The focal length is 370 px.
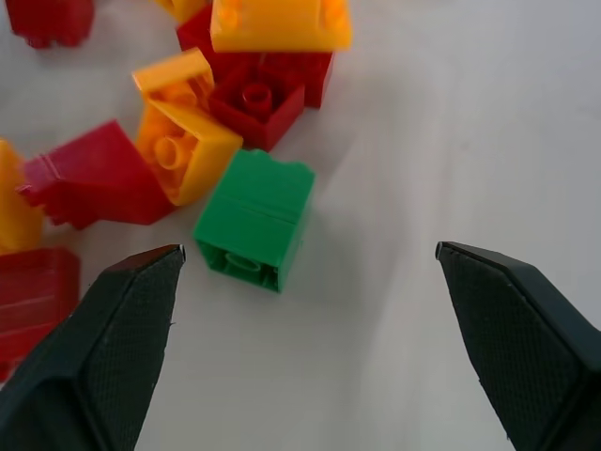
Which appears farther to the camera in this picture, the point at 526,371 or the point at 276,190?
the point at 276,190

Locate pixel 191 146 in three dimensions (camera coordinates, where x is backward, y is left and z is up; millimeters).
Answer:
(-152, 43, 32)

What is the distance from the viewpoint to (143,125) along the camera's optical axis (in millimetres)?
152

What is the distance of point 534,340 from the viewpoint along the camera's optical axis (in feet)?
0.211

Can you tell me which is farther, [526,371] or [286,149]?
[286,149]

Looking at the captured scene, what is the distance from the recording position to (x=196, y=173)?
0.154 meters

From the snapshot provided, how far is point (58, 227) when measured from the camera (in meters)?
0.155

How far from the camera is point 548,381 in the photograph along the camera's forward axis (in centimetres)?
6.1

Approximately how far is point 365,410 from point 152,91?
5.77 inches

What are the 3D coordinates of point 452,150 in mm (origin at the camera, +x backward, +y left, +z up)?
(-177, -75, 35)

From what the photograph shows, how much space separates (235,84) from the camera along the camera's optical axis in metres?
0.166

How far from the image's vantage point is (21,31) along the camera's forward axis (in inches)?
7.45

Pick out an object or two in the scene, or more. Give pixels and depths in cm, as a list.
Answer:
- yellow brick (184, 139): 15.1 cm

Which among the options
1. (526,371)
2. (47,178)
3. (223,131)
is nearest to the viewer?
(526,371)

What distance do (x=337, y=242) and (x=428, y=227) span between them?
40 mm

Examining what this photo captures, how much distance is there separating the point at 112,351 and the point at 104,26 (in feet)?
0.712

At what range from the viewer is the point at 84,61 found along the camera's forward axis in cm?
20.2

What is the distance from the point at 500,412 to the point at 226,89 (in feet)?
0.494
